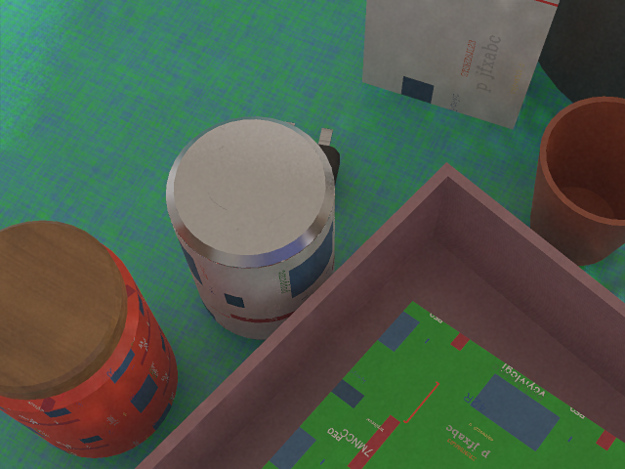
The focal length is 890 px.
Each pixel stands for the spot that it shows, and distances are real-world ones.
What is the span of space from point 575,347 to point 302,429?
160mm

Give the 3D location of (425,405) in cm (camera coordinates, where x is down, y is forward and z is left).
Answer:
(7.4, 38.5, -4.9)

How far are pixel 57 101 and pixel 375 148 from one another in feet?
0.633

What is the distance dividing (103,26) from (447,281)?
0.877ft

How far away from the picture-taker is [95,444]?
41.5 cm

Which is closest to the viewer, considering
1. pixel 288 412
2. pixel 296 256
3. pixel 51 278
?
pixel 51 278

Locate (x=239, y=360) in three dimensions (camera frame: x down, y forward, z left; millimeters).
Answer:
(66, 469, 38)

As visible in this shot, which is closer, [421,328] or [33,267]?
[33,267]

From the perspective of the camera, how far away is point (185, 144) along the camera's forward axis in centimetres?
52.2

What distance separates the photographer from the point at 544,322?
1.518ft

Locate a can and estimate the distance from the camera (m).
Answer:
[254, 220], 0.380 m

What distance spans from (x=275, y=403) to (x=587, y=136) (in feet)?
0.695

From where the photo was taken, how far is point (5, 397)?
350 millimetres

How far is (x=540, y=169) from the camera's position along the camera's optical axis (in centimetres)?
43.1

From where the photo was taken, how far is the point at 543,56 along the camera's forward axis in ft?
1.742

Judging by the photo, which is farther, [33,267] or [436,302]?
[436,302]

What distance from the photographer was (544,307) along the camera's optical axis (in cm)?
44.9

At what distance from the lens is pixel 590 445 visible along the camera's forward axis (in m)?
0.373
